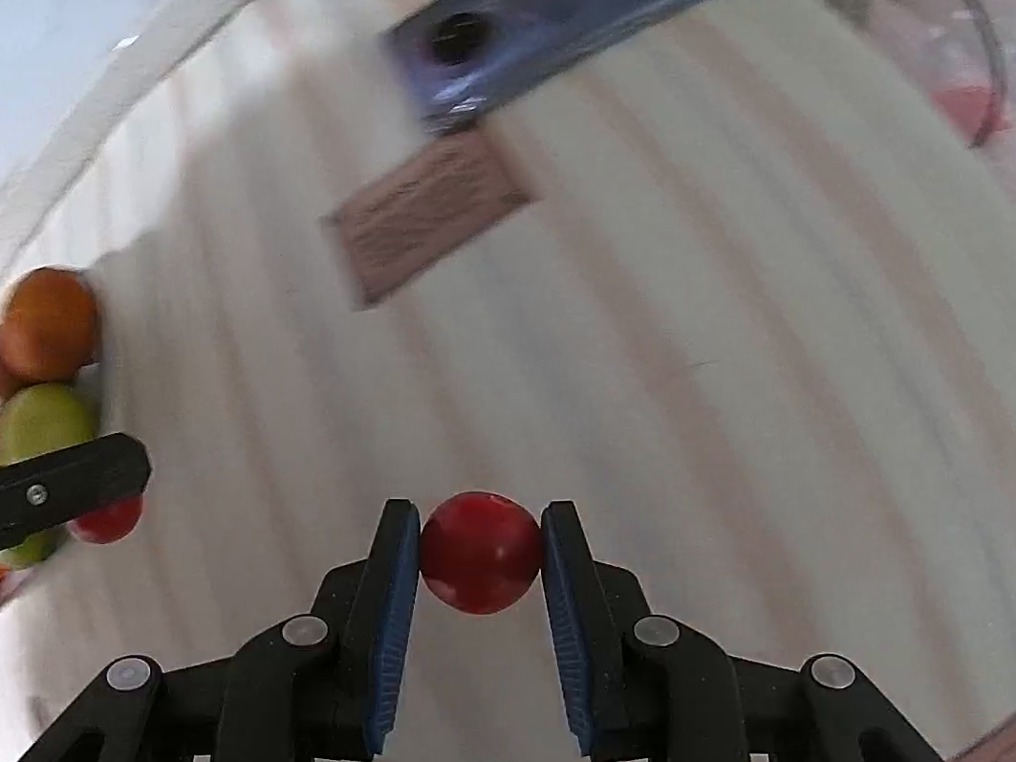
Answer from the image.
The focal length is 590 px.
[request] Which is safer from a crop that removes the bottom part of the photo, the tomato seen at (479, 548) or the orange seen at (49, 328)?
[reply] the orange
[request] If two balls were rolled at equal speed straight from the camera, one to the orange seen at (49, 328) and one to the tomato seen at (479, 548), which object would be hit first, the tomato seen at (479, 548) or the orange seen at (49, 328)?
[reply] the tomato
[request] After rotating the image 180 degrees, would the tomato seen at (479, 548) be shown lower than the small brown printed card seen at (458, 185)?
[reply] no
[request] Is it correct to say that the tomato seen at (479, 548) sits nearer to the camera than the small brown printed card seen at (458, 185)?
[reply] yes
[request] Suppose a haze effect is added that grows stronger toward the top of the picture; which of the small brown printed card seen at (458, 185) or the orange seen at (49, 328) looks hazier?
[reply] the small brown printed card
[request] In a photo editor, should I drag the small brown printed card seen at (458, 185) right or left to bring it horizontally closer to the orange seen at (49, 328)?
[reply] left
